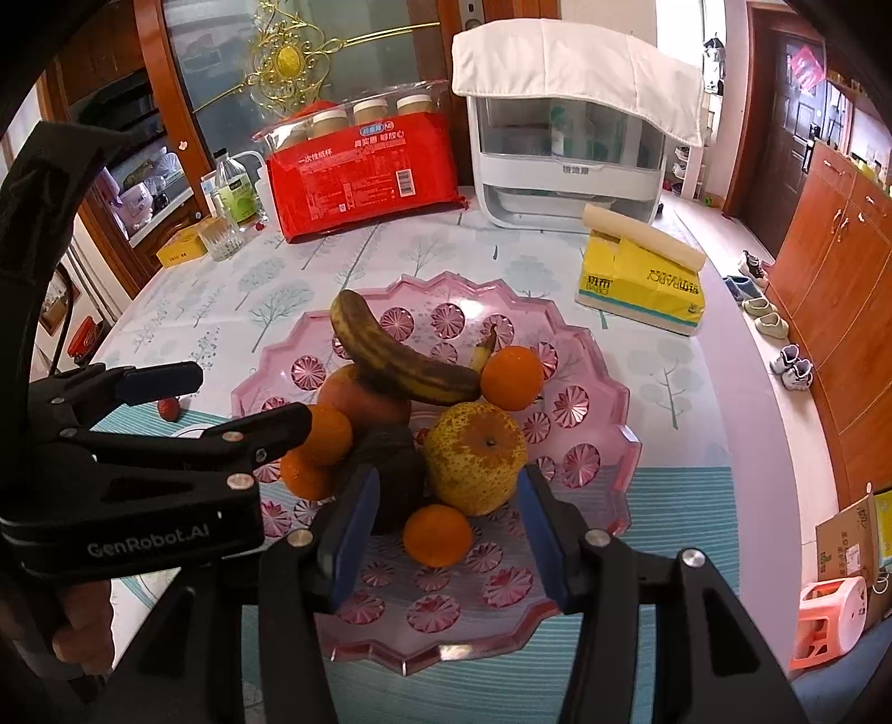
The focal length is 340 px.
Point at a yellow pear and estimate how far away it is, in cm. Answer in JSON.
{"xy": [475, 455], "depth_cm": 18.3}
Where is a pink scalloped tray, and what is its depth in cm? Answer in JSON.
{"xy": [591, 462], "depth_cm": 18.6}
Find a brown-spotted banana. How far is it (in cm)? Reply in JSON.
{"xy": [401, 361], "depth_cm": 21.0}
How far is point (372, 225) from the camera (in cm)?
48.3
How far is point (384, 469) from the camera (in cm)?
17.6
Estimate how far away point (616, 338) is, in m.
0.30
